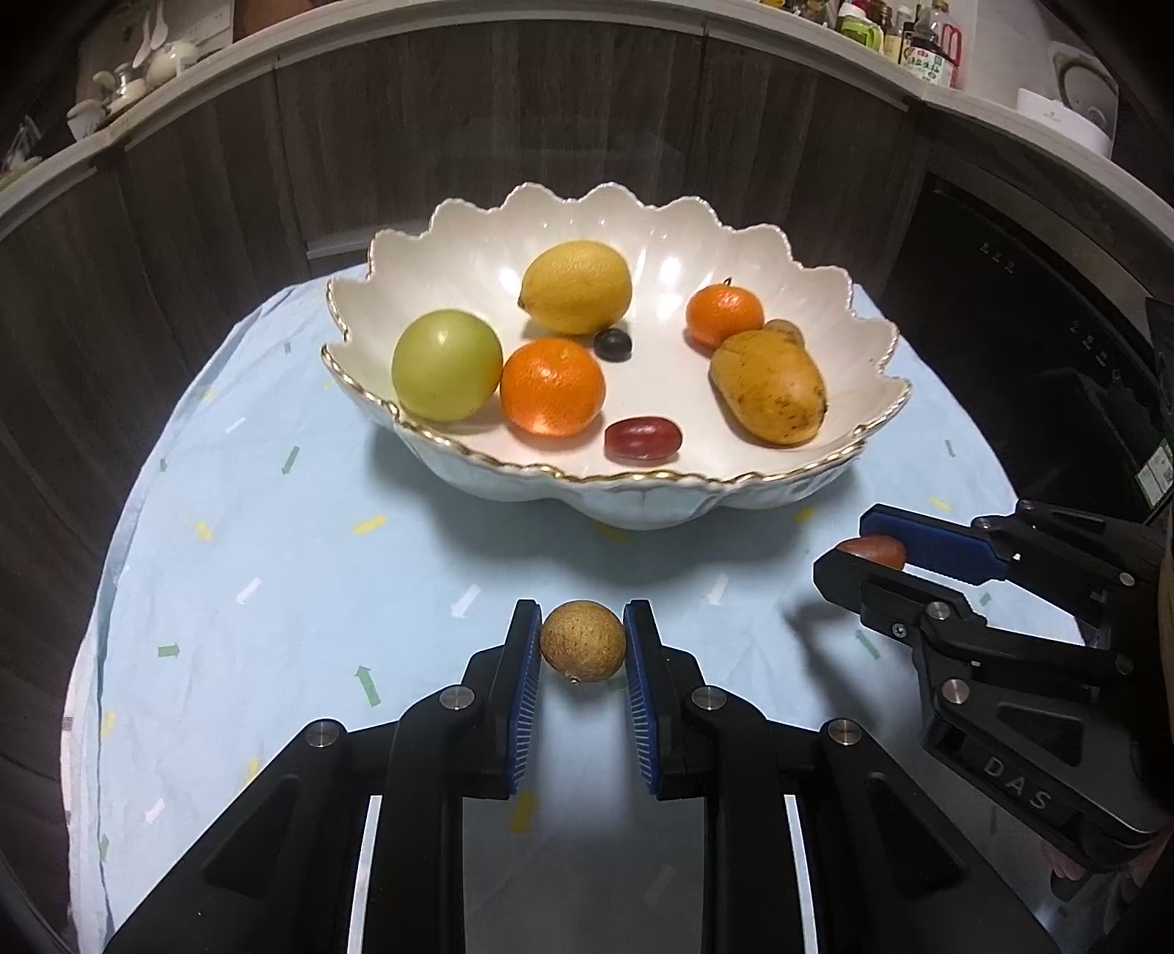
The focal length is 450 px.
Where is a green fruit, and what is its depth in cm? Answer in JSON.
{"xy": [446, 362], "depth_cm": 16.3}
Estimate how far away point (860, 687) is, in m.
0.140
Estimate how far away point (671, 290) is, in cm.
28.2
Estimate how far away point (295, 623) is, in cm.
14.3
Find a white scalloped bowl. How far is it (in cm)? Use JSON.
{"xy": [470, 260], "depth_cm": 25.4}
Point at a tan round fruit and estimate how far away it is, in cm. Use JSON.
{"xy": [585, 643], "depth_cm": 10.6}
